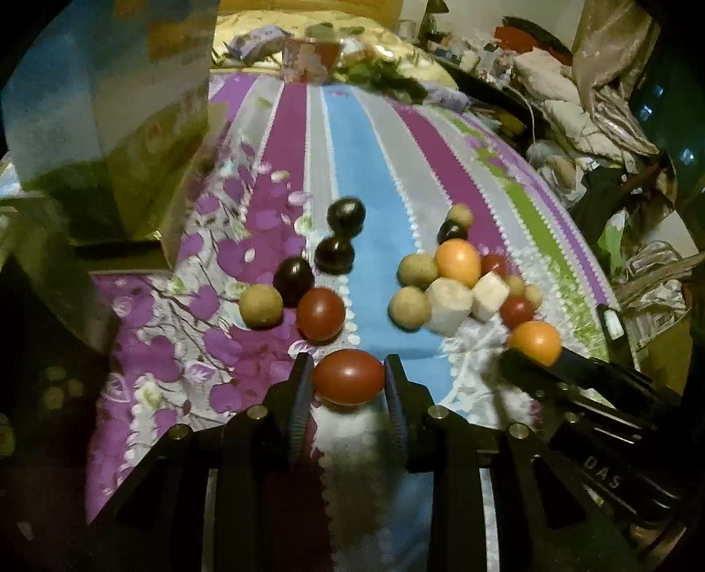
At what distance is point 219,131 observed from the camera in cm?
21.1

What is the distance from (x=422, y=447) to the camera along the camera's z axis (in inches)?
2.59

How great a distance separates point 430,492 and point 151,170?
241 mm

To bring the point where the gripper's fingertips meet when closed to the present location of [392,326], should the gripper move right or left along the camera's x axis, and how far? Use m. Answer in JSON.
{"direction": "right", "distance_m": 0.025}

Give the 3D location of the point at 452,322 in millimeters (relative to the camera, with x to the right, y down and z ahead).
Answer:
(63, 18, 161)

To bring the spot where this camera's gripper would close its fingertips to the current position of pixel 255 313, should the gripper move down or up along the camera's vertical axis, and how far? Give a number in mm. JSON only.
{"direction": "up", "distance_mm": 24}

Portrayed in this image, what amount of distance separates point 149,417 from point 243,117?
334 mm

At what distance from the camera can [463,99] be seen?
52.2cm

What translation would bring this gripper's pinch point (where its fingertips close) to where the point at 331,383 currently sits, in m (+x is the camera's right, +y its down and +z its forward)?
(-0.008, 0.002, -0.025)

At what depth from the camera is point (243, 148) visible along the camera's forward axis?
20.5 cm

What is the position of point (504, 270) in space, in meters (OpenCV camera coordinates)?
(0.126, -0.019, 0.198)

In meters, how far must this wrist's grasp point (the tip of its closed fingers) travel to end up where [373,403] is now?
0.027

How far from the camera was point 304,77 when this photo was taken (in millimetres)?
391

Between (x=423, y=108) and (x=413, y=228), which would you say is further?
(x=423, y=108)

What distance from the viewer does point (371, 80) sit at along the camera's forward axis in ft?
1.414

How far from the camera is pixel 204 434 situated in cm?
6.7

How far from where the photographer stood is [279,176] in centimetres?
21.4

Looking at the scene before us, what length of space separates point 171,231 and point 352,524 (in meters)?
0.187

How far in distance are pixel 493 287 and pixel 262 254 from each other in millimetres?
158

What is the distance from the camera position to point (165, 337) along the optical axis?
11.9 cm

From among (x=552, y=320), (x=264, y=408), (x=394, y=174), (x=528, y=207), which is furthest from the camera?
(x=528, y=207)

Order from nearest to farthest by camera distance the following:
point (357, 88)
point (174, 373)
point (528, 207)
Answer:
point (174, 373) < point (528, 207) < point (357, 88)

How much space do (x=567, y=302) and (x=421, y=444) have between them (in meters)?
0.267

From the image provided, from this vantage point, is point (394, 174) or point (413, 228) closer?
point (413, 228)

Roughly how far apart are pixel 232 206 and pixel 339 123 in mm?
222

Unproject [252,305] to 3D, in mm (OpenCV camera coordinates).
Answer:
(-52, 6, 134)
